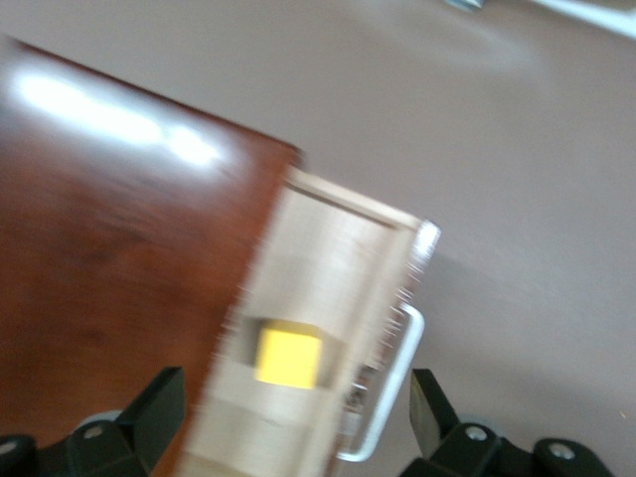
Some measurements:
Would moving the gripper 13 centimetres in its pointing direction leave it still before the block at (289, 359)? Write 1 for yes and 0 for no. Answer: 1
Is the block at (289, 359) located at the right of the gripper, in this picture? Write 1 for yes and 0 for no. Answer: 0
